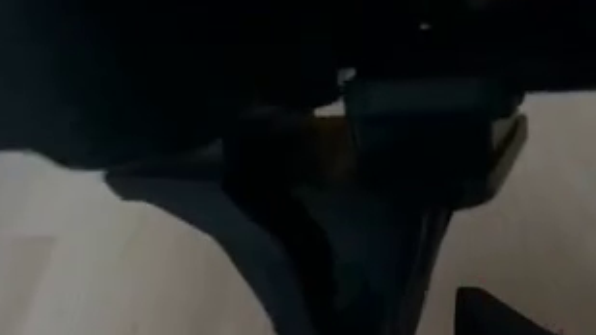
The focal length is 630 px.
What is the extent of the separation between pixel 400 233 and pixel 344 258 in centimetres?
1.2

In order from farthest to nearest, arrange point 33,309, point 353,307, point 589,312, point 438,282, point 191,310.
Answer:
point 33,309
point 191,310
point 438,282
point 589,312
point 353,307

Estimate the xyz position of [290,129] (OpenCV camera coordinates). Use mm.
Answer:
(-1, -7, 119)

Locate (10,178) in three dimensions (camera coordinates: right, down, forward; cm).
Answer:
(-13.1, 0.6, 30.2)

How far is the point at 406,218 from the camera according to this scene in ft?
0.342

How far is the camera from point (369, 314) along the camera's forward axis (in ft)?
0.300

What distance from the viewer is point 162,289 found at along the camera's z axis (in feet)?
0.747

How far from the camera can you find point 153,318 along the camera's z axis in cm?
22.3

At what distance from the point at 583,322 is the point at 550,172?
0.049 metres

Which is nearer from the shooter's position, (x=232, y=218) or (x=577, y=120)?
(x=232, y=218)

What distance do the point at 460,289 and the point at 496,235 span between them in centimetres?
7.8

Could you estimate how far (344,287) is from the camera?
11.3 cm

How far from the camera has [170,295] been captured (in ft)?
0.738

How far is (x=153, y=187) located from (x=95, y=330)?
0.136 m

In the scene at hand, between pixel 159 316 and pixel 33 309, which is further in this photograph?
pixel 33 309

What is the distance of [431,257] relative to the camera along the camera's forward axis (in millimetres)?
114

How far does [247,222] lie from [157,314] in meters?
0.129

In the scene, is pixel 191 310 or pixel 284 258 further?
pixel 191 310

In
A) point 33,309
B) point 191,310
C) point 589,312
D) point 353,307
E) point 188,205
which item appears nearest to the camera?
point 353,307

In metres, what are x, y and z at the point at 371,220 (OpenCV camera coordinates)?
(0.013, 0.009, 0.106)

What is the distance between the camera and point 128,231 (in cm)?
25.0

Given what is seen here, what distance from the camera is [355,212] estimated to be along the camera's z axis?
0.349 ft

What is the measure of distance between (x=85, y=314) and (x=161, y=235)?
4.0 cm
